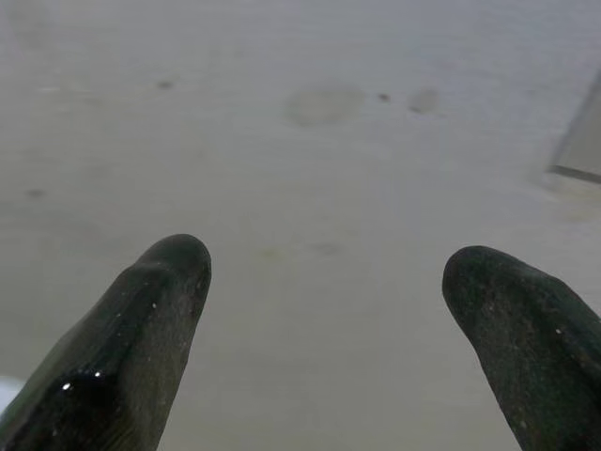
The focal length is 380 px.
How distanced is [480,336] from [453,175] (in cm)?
32.1

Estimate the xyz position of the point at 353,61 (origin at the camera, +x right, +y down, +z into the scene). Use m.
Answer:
(0.043, -0.151, 0.352)

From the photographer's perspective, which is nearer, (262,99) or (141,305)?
(141,305)

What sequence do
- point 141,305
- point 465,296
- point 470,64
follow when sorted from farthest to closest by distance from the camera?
point 470,64, point 465,296, point 141,305

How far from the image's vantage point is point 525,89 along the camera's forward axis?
0.339 m

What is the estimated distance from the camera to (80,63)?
0.395 m

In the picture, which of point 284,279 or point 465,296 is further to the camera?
point 284,279

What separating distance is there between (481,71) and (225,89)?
9.41 inches

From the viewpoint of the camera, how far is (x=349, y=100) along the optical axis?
0.366 meters

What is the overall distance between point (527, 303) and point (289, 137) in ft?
1.114

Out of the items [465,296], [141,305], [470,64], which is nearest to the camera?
[141,305]

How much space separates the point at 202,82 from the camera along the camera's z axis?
381mm

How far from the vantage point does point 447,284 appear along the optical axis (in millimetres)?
101

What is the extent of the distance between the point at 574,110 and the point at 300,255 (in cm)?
30.1

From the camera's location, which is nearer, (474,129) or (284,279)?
(474,129)

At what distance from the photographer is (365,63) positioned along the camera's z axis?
0.351 m

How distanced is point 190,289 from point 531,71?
14.34 inches

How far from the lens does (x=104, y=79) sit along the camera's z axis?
39.7 centimetres

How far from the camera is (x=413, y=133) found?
0.370 metres

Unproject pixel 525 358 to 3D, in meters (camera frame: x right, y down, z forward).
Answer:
(0.041, 0.025, 0.072)

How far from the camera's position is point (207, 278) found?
0.329 ft

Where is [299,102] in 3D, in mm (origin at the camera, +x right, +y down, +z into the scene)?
(-7, -120, 375)

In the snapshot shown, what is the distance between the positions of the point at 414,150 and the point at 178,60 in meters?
0.249
